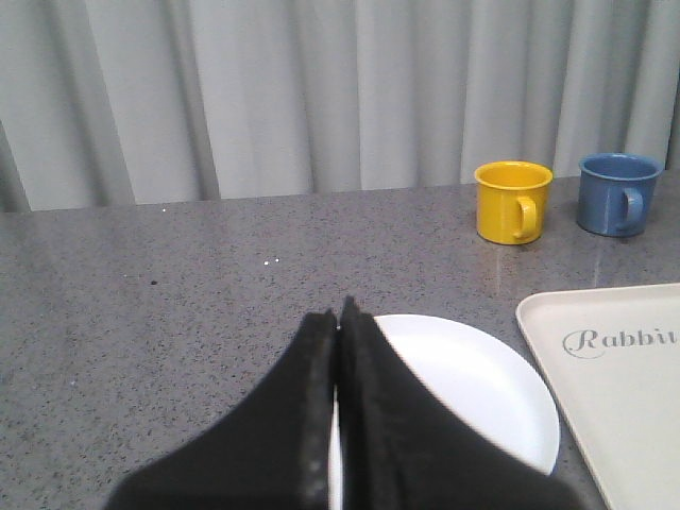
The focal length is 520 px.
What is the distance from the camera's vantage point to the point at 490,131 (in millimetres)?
692

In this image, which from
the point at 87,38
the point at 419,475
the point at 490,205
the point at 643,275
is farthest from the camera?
the point at 87,38

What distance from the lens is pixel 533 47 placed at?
659mm

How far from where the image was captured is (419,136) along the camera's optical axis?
2.307ft

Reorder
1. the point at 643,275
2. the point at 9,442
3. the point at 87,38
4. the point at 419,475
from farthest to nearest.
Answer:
1. the point at 87,38
2. the point at 643,275
3. the point at 9,442
4. the point at 419,475

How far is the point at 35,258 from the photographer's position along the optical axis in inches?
23.97

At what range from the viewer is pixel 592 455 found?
31.1cm

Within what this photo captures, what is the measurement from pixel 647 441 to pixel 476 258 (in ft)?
0.80

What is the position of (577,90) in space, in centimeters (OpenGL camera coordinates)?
(29.6, 17.6, -65.8)

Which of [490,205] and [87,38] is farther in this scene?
[87,38]

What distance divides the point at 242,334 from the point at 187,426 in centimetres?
10.1

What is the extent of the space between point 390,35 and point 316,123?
147 millimetres

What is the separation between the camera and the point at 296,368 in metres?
0.09

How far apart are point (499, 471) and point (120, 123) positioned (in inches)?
27.83

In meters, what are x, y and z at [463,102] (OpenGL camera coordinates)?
(0.161, 0.169, -0.686)

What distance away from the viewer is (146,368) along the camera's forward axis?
419 mm

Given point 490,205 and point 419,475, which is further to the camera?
point 490,205

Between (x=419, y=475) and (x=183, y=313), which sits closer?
(x=419, y=475)

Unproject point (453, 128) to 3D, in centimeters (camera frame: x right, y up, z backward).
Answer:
(15.1, 13.9, -70.4)

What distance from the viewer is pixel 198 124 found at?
0.71 m

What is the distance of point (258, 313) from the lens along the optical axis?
0.47m

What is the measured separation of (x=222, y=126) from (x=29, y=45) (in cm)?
24.6

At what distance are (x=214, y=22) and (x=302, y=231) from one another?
0.891 ft
